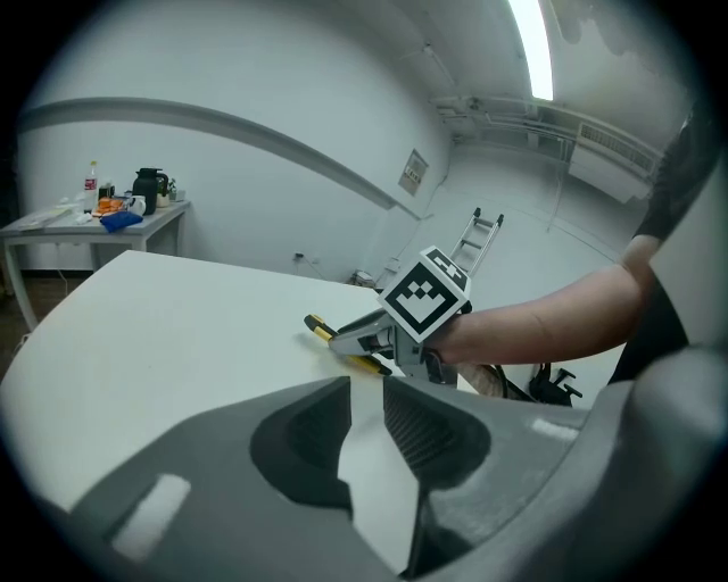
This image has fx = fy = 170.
### ladder visible? (yes/no)
yes

